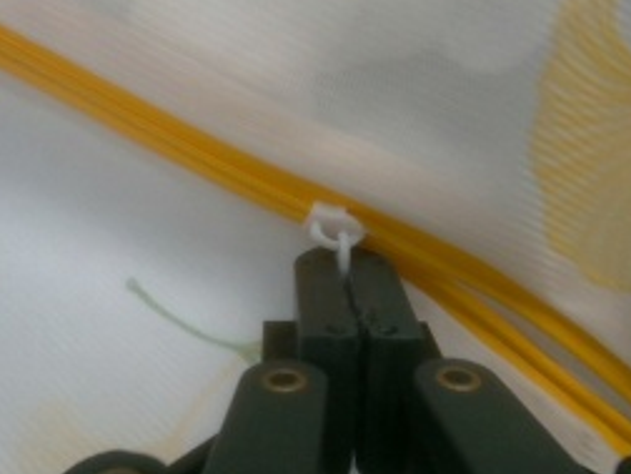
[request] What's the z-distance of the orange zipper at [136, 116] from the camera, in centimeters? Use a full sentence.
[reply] The orange zipper at [136, 116] appears at a camera distance of 12.5 centimeters.
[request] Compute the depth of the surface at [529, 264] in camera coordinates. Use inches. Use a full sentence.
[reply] Looking through the camera, the surface at [529, 264] is about 3.9 inches away.
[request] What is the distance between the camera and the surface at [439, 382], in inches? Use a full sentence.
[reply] The z-distance from the camera to the surface at [439, 382] is 2.7 inches.
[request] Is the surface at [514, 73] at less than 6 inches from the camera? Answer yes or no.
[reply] Yes
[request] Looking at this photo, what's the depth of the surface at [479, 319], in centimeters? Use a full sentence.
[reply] The camera sees the surface at [479, 319] at a depth of 10.4 centimeters.
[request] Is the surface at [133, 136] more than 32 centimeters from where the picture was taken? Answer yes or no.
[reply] No
